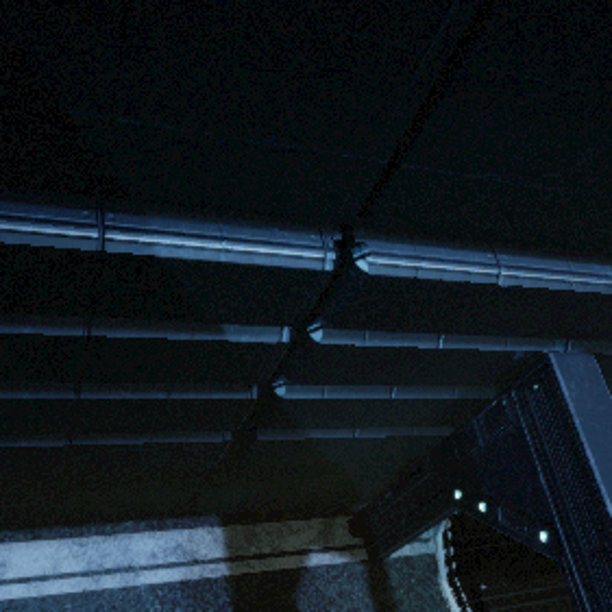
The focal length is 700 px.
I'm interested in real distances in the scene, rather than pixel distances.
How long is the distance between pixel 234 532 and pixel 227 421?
3623 mm

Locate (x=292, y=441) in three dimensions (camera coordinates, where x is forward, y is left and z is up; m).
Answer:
(7.37, 0.13, -1.48)

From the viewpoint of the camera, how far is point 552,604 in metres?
8.87

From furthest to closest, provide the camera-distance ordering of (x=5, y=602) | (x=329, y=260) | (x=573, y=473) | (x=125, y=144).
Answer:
(x=5, y=602)
(x=573, y=473)
(x=329, y=260)
(x=125, y=144)

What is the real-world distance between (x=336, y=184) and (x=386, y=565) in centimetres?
730

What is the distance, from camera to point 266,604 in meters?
9.13

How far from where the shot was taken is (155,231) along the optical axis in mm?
4507

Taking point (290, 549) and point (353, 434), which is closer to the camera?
point (353, 434)

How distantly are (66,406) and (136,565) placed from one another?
3.99 m

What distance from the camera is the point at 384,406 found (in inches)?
278

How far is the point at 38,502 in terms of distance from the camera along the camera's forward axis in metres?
8.01

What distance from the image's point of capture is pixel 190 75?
3.77 meters

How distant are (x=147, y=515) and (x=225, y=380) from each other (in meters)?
4.04

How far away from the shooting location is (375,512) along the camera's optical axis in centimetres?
951

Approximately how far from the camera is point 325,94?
4022 millimetres

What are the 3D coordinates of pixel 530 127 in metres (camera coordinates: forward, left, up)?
(4.51, -1.40, 1.07)

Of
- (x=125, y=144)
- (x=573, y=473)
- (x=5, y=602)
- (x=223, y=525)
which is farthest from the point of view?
(x=223, y=525)

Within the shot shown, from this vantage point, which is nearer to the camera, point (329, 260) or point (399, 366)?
point (329, 260)

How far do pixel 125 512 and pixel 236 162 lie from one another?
609 cm

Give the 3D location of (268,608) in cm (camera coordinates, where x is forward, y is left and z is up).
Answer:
(911, 51, -419)

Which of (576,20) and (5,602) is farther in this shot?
(5,602)

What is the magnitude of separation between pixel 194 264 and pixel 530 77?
2.30m

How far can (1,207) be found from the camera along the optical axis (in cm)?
420
